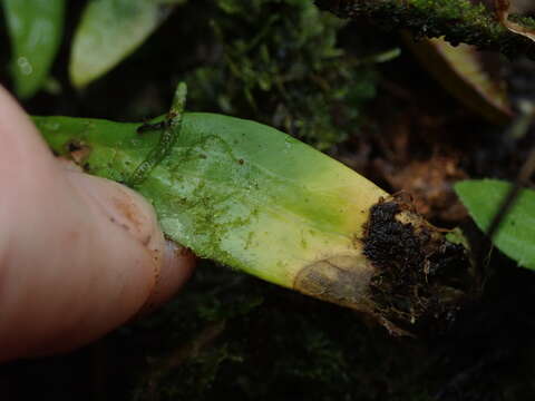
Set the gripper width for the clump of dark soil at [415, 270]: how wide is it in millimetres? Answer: 12 millimetres
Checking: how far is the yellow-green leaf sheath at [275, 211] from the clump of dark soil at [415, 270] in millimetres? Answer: 17 millimetres
